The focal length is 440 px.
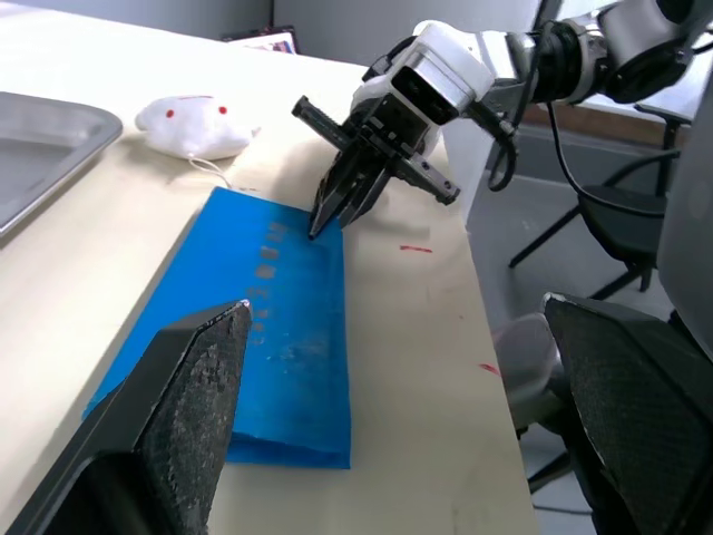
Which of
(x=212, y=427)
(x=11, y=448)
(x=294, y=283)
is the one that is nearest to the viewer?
(x=212, y=427)

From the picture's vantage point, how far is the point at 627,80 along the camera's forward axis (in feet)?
1.044

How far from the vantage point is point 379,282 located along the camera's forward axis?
0.827 feet

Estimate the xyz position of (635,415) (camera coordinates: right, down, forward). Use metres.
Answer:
(0.045, 0.024, 0.070)

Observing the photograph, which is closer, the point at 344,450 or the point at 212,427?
the point at 212,427

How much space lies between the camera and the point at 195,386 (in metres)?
0.070

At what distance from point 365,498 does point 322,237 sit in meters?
0.157

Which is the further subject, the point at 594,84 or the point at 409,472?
the point at 594,84

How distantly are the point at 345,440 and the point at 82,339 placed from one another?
12.5 cm

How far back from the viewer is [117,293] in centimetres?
21.7

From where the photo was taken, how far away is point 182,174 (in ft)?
1.057

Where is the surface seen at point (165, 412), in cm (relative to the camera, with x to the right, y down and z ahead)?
(-2.7, 2.0, 6.1)

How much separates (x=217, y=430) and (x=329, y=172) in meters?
0.218

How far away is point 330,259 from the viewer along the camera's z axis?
258mm

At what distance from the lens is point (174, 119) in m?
0.324

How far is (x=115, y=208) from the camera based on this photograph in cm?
27.6

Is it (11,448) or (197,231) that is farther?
(197,231)

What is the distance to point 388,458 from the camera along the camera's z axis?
167 mm

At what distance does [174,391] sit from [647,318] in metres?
0.079

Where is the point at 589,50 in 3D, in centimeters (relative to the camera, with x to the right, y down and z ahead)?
(17.4, -16.2, 32.4)

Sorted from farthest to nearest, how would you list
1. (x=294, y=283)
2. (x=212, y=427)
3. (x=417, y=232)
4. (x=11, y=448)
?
(x=417, y=232)
(x=294, y=283)
(x=11, y=448)
(x=212, y=427)

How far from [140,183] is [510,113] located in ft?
0.940

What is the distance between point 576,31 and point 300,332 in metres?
0.309
